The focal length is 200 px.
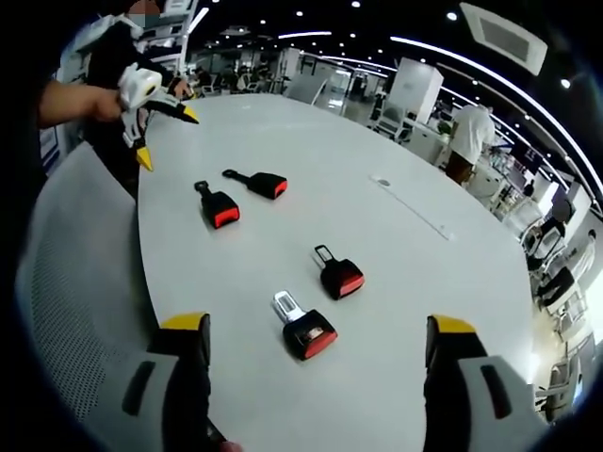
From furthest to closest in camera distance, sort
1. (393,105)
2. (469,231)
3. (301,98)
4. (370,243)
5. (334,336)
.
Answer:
(393,105) > (301,98) > (469,231) > (370,243) > (334,336)

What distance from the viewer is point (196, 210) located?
0.33m

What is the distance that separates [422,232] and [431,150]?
9.041ft

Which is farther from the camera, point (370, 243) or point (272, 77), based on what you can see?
point (272, 77)

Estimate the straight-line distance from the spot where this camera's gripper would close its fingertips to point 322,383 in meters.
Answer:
0.12

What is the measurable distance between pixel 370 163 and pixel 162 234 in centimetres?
64.0

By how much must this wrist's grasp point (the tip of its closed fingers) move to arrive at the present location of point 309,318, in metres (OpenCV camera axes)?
(-0.002, 0.039, 0.083)

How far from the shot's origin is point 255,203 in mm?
370

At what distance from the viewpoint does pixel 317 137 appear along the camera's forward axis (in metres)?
0.72

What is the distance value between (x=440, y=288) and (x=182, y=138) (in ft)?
2.82

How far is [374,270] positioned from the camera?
12.18 inches

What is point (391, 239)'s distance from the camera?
14.71 inches

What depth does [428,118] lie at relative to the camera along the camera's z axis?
380.7cm

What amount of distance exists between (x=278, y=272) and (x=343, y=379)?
0.17 m

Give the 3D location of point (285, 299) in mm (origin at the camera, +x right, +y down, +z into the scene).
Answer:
(-30, 92, 246)

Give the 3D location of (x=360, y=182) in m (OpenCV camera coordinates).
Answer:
(0.142, -0.128, 0.517)

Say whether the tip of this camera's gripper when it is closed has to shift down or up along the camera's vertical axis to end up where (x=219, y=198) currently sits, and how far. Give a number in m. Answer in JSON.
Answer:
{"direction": "up", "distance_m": 0.116}

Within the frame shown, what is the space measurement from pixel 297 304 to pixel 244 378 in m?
0.12

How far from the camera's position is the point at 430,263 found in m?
0.35

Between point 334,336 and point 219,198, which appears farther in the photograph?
point 219,198

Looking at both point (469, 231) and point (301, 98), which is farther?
point (301, 98)

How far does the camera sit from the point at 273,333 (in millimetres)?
211

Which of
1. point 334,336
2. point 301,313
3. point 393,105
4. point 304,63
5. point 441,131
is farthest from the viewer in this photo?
point 304,63

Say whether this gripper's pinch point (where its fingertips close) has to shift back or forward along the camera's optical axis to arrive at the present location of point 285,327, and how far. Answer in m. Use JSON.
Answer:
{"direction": "forward", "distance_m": 0.078}

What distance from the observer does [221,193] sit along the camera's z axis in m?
0.33

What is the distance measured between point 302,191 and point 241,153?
0.23 metres

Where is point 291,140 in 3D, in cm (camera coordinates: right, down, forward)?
(-5.8, -30.9, 64.4)
